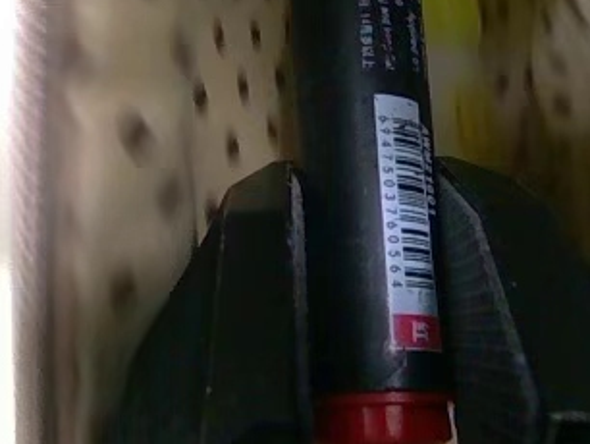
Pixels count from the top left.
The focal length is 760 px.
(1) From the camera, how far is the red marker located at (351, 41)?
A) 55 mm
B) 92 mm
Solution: B
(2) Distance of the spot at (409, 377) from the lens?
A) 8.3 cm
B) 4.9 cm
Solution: A
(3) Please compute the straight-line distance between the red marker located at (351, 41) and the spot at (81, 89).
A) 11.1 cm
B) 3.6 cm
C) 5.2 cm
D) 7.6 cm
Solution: B
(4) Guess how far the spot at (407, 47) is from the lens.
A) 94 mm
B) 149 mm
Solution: A
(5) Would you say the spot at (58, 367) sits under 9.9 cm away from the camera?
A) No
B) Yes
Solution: B
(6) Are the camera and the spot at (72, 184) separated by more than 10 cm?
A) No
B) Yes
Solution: A
